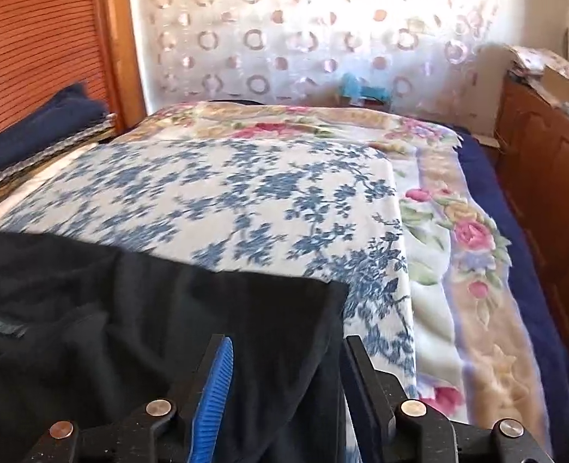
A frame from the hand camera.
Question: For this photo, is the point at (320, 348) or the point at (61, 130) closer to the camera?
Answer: The point at (320, 348).

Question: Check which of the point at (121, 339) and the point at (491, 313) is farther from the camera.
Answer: The point at (491, 313).

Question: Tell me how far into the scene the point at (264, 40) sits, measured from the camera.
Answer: 192.7 cm.

